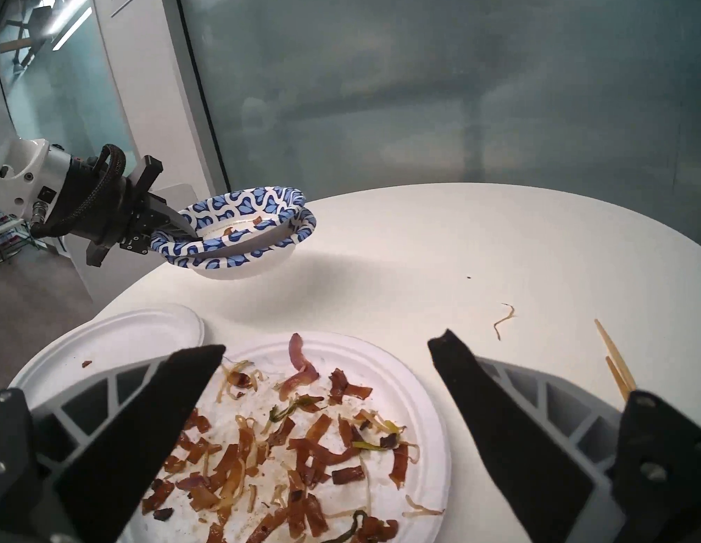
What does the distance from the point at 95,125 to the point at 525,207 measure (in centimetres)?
238.0

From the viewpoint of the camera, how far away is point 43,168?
243 millimetres

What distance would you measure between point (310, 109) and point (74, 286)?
2.85 m

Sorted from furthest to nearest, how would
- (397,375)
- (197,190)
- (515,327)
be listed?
(197,190) → (515,327) → (397,375)

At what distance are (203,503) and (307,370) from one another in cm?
14.1

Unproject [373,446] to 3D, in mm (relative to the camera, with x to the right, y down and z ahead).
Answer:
(18, 129, 245)

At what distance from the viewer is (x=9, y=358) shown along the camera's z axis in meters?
1.78

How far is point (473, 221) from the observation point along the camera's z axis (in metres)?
0.58

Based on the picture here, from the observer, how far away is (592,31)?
54.8 centimetres

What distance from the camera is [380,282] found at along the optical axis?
45.3cm

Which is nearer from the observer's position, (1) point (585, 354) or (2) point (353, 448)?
(2) point (353, 448)

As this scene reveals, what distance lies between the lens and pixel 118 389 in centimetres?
7.1

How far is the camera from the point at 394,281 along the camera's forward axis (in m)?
0.45

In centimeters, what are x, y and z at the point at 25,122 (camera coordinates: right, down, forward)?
(-309.6, -142.4, 250.6)

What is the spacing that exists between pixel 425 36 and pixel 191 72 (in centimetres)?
82.5

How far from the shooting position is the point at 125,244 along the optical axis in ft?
1.12

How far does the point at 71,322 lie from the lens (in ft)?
6.74

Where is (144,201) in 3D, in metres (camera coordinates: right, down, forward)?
(-0.217, -0.073, 0.330)

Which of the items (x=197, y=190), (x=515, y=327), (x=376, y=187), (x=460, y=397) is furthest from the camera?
(x=197, y=190)

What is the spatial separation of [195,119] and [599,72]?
1191mm

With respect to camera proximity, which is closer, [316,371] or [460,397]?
[460,397]
